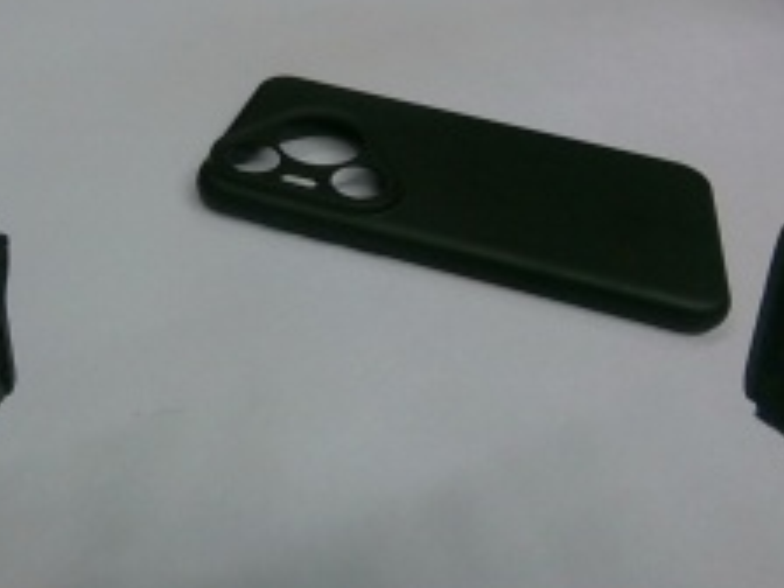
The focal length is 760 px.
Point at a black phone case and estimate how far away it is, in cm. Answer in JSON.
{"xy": [551, 215], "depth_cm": 23.9}
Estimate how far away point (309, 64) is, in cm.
32.0
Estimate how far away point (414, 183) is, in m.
0.246
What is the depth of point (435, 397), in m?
0.196
